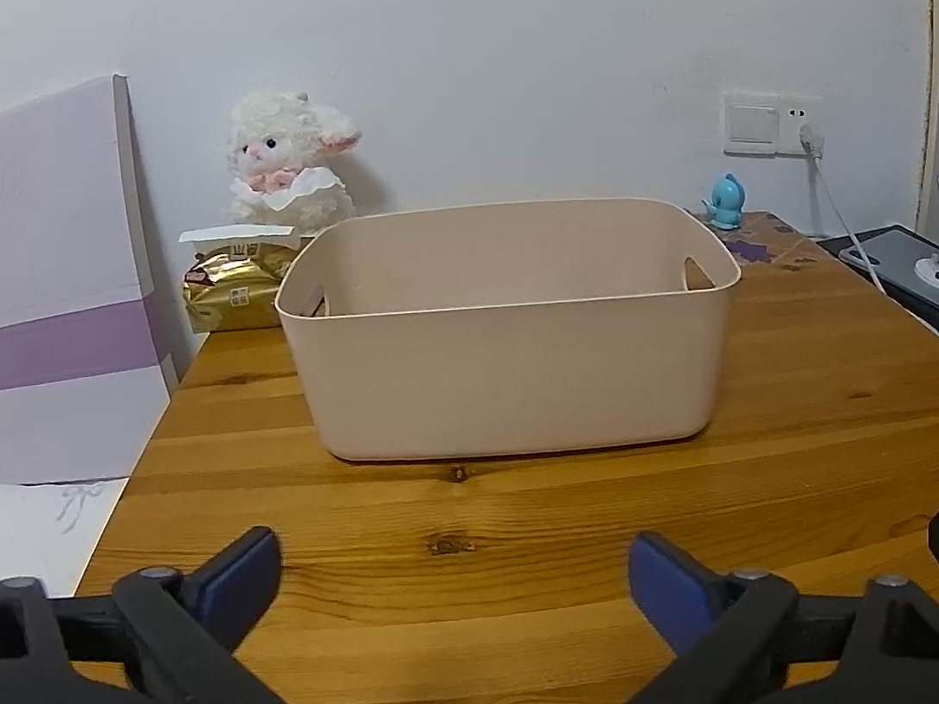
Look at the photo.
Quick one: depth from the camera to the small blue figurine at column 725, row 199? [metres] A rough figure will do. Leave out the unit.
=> 0.76
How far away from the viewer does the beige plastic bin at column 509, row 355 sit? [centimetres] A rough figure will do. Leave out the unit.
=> 37
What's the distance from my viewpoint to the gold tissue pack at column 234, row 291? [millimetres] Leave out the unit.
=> 624
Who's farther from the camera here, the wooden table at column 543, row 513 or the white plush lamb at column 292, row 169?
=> white plush lamb
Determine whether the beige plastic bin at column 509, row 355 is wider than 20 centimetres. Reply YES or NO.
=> YES
